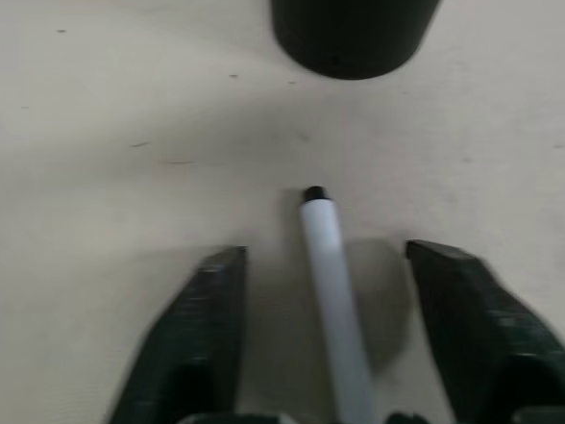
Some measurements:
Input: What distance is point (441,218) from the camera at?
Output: Looks like 11.4 cm.
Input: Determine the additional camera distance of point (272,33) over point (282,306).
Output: My estimate is 4.3 cm.
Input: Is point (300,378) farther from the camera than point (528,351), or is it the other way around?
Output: I'd go with point (300,378).
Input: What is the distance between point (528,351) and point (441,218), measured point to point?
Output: Close to 5.7 cm.
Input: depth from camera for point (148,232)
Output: Point (148,232) sits about 11.1 cm away.
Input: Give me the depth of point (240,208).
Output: Estimated at 11.5 cm.
